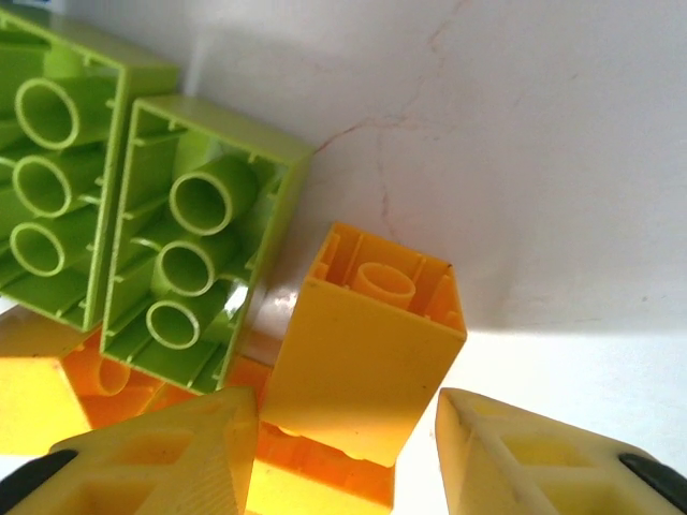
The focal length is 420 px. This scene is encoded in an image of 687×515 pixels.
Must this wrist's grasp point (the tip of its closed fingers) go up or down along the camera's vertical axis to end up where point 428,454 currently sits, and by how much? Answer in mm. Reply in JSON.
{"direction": "down", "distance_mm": 28}

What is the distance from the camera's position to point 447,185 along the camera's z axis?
9.7cm

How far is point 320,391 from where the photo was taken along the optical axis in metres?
0.087

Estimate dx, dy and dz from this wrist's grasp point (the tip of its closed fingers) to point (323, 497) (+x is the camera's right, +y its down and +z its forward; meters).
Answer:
(-0.006, 0.023, 0.005)

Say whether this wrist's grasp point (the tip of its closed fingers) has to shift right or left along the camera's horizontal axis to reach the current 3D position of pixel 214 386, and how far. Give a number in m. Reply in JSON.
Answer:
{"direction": "left", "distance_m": 0.033}

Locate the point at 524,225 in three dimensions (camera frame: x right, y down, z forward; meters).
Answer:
(0.043, -0.007, 0.098)

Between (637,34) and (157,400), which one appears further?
(157,400)

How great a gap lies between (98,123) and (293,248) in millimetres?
51

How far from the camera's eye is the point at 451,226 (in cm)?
10.1

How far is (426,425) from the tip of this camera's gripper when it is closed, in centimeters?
4.4

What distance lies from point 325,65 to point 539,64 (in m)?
0.044

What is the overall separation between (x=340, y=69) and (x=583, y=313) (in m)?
0.083

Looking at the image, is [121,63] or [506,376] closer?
[121,63]

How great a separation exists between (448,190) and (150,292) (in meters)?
0.079

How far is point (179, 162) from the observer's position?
96mm

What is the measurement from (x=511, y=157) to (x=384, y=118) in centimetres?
2.9

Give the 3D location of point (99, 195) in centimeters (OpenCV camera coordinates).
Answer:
(-5.3, -1.4, 9.2)

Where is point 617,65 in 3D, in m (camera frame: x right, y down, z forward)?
(0.054, -0.038, 0.082)

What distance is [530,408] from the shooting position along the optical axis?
0.387ft

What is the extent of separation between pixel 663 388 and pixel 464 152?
8.3cm

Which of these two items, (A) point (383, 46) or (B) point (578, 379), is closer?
(A) point (383, 46)

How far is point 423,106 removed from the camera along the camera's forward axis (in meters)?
0.091

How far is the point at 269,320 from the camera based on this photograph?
4.70 inches

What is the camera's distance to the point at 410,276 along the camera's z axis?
102 mm

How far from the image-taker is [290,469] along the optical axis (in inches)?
3.83
